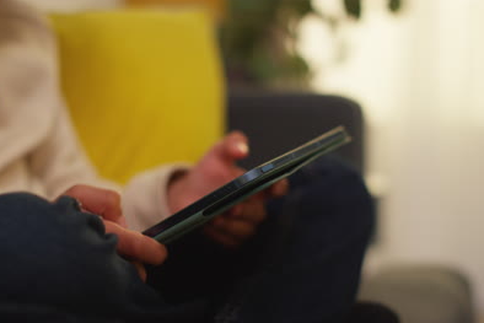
Prompt: Find the depth of the digital tablet. I need it in m. Use a full sentence.
Response: The camera sees the digital tablet at a depth of 0.94 meters.

Prompt: How far from the camera would you say the yellow cushion at pixel [141, 86] is in m? Use a full sentence.
Response: The yellow cushion at pixel [141, 86] is at a depth of 1.63 meters.

Prompt: Kindly provide the distance between the yellow cushion at pixel [141, 86] and the digital tablet at pixel [246, 186]. I need it in m. Use a full sentence.
Response: The estimated distance from the digital tablet at pixel [246, 186] to the yellow cushion at pixel [141, 86] is 0.72 meters.

Prompt: which is deeper the spot at [100, 26] or the spot at [38, 100]
Use a full sentence.
Response: Comparing how far the spot at [100, 26] and the spot at [38, 100] are from the camera, the farther is the spot at [100, 26].

Prompt: Tell me how far into the scene the spot at [278, 273] sits, measured from the camera. I need it in m. Use a full sentence.
Response: In camera coordinates, the spot at [278, 273] has a depth of 1.13 meters.

